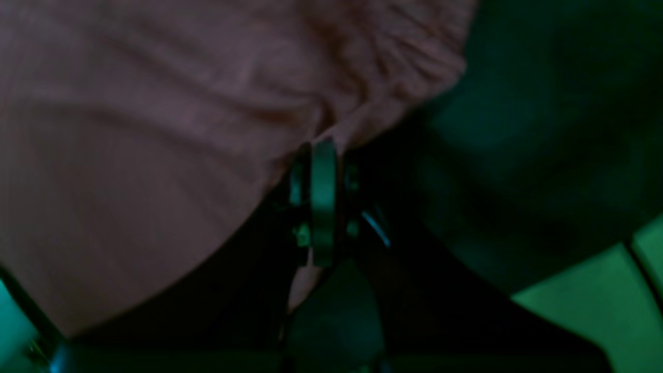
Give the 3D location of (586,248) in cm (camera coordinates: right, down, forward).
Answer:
(10.7, 2.6, 11.8)

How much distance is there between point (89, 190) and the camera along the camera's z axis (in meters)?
0.24

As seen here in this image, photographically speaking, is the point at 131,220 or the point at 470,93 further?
the point at 131,220

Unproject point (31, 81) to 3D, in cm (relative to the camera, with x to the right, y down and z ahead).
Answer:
(-21.8, -7.7, 20.2)

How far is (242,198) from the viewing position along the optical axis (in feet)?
0.56

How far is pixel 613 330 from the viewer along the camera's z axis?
12.7 cm

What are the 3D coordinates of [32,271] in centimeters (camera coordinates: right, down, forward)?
(-41.8, 11.8, 38.9)

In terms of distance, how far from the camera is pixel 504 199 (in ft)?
0.40

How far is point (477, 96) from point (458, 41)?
0.02 metres

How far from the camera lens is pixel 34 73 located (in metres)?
0.20

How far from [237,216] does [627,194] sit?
187 millimetres

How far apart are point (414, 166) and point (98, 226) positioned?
0.934 feet

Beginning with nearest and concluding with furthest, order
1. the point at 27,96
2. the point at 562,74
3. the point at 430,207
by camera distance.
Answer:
the point at 562,74
the point at 430,207
the point at 27,96

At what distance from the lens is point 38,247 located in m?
0.34

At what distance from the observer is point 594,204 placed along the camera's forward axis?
0.363 feet

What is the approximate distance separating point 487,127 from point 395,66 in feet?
0.14

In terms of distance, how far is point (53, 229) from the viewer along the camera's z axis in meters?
0.30

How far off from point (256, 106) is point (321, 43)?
0.151 feet

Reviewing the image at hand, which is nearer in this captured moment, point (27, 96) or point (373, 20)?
point (373, 20)

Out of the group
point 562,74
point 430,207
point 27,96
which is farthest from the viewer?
point 27,96

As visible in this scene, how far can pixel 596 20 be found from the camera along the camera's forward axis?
3.50 inches

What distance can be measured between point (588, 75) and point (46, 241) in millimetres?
484

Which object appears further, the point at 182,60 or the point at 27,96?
the point at 27,96
